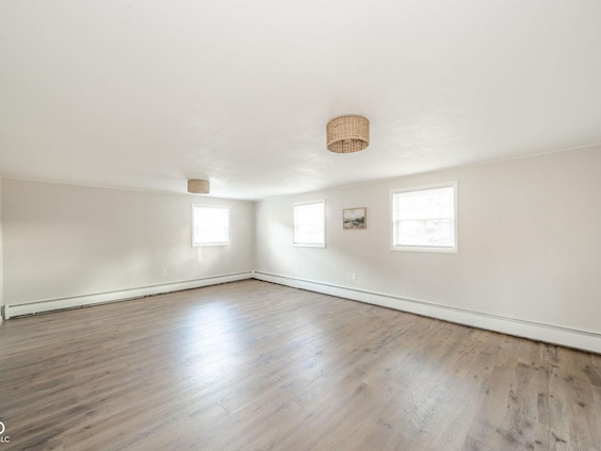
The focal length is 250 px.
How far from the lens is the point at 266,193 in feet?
20.4

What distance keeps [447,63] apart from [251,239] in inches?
260

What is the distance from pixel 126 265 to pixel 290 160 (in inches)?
172

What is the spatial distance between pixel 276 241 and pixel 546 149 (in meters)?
5.42

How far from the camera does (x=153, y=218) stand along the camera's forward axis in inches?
225

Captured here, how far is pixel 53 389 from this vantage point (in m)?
2.26

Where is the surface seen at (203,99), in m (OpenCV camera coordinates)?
(-0.72, -0.93, 1.87)

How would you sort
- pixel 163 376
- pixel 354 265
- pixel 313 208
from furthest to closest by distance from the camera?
pixel 313 208 → pixel 354 265 → pixel 163 376

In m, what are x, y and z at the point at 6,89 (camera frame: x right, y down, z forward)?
(-1.95, -0.90, 1.67)

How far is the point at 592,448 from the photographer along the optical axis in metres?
1.66

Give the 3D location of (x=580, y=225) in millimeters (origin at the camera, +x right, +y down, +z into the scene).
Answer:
(3254, 0, 2982)

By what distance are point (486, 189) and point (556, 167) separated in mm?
725

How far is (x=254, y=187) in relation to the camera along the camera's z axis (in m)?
5.36

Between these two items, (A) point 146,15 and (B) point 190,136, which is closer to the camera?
(A) point 146,15

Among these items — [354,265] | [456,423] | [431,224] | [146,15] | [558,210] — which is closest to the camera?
[146,15]

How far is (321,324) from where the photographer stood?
151 inches

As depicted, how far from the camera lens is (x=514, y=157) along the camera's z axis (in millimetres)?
3395

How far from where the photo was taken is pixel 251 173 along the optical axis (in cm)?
415

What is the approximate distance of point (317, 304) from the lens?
489 cm

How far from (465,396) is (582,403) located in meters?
0.89

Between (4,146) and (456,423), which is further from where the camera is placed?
(4,146)

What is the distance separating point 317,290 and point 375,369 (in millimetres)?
3289

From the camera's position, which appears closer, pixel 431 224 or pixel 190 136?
pixel 190 136
